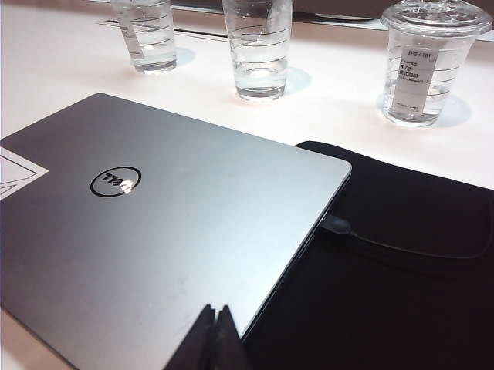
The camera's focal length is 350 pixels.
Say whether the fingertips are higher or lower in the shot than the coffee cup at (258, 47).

lower

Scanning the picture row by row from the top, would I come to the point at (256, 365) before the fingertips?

no

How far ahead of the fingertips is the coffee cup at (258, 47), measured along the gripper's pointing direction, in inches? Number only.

14.2

